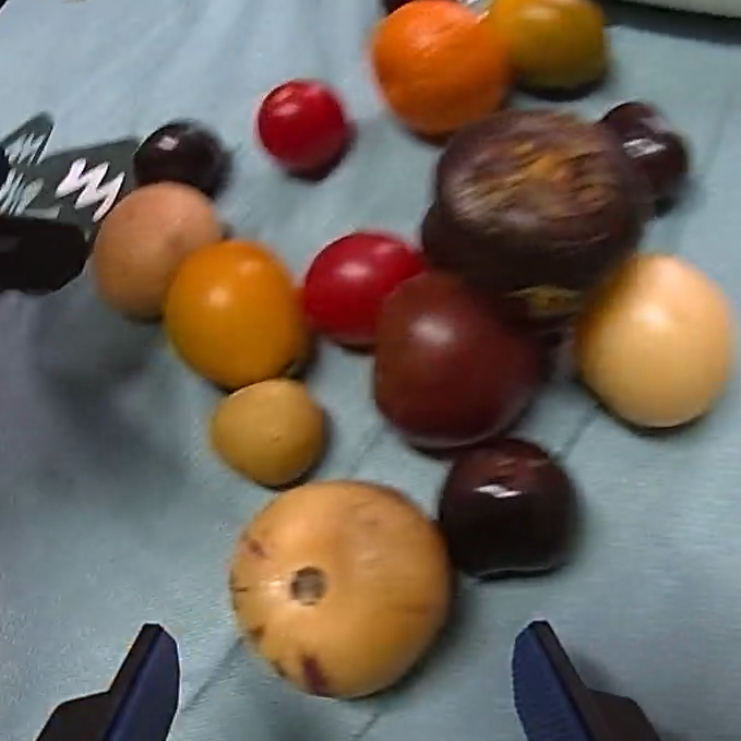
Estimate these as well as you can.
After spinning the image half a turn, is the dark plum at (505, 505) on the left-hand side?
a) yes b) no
a)
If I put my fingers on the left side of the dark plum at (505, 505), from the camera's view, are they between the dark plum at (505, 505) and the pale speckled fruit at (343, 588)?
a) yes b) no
a)
